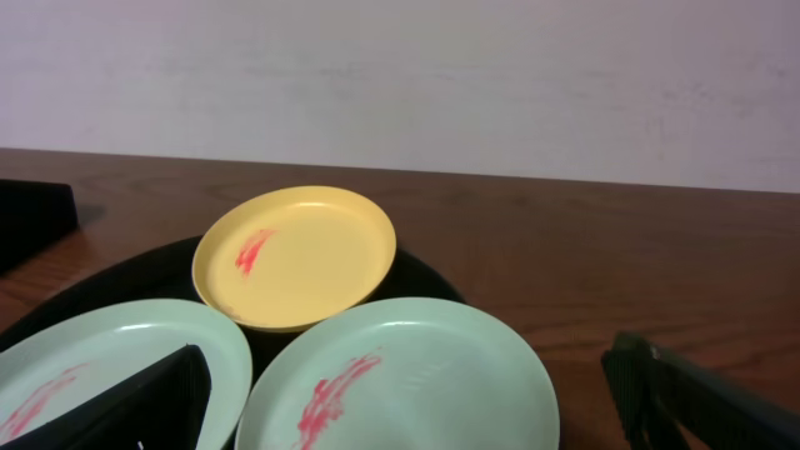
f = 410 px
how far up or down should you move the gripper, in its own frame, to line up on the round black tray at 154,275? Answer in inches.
5.1in down

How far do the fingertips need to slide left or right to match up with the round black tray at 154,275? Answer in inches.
9.0in left

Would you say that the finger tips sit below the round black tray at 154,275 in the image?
yes

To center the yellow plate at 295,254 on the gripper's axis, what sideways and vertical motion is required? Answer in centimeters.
9.9cm left; 11.8cm down

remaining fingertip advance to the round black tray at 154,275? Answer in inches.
9.8in

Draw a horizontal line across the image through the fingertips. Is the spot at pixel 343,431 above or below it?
below

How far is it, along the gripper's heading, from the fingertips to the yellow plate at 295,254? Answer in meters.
0.271m

